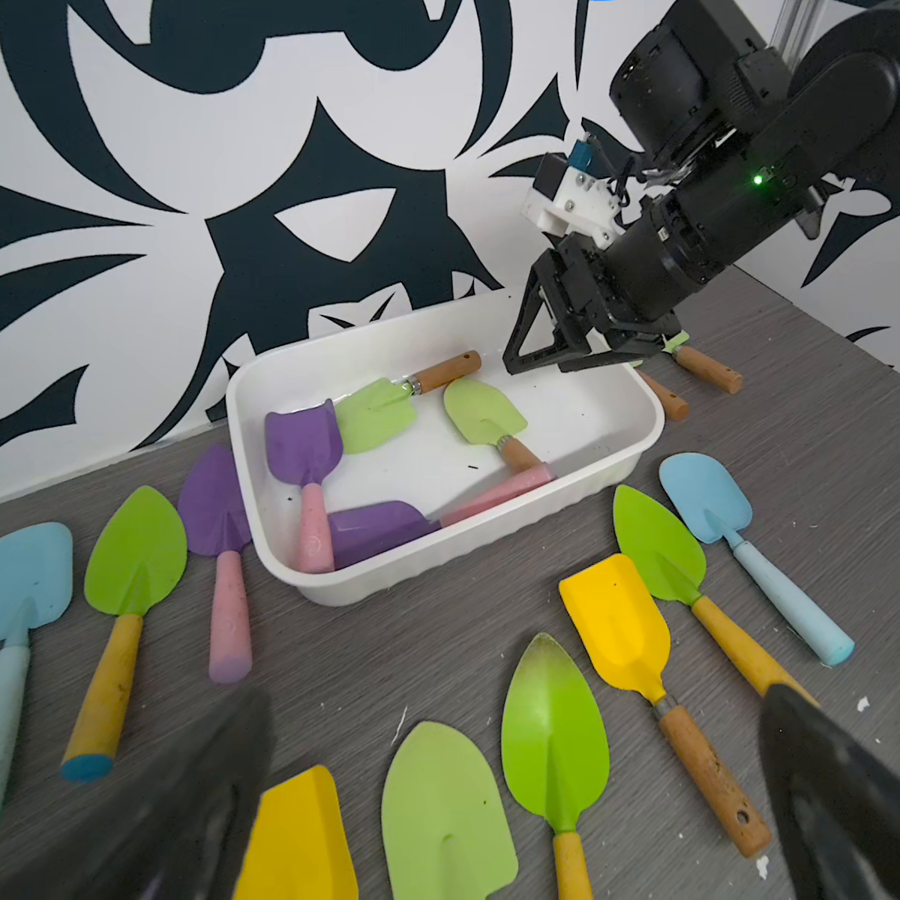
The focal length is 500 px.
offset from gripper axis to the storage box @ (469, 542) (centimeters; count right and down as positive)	[-2.6, 16.0]
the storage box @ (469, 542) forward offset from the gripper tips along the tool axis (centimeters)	25.1
